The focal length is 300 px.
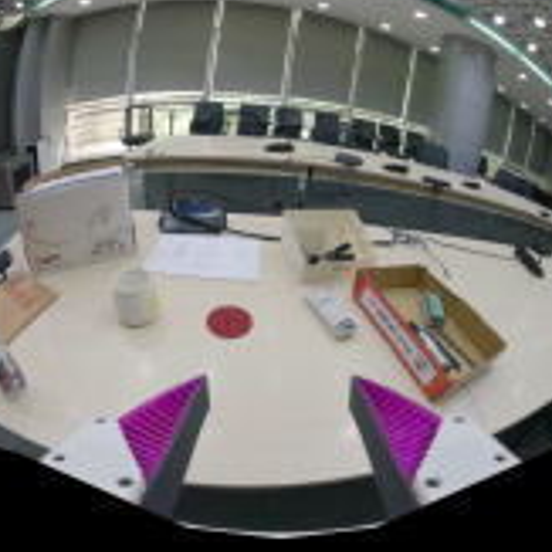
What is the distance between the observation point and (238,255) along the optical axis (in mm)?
781

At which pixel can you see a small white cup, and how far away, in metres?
[137,296], 0.495 metres

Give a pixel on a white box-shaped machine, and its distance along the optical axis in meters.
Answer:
(76, 218), 0.584 meters

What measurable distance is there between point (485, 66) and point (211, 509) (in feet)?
18.873

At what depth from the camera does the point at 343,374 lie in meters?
0.497

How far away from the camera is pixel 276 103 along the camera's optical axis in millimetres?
4740

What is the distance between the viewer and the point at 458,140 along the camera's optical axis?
353.8 centimetres

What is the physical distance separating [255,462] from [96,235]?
0.622 metres

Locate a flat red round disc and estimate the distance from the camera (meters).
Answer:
[231, 323], 0.575 meters

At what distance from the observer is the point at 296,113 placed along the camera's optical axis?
15.299 ft

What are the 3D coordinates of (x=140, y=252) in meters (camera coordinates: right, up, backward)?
(-0.369, 0.063, -0.746)

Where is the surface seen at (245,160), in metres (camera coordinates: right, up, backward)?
(-0.206, 0.762, -1.856)

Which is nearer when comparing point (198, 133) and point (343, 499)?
point (343, 499)

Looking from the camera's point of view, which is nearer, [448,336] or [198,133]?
[448,336]

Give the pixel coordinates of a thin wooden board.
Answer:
(8, 306)

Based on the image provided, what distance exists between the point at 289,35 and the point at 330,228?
5.261 meters

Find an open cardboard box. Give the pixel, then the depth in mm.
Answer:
(326, 238), 769 mm

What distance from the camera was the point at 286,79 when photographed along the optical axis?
4.510 m

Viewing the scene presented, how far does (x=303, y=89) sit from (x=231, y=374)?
5.596m

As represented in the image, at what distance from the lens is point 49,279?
1.947 ft

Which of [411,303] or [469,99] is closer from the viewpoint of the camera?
[411,303]

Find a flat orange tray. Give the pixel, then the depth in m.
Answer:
(431, 333), 0.591 m

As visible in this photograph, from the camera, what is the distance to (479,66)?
2727 mm
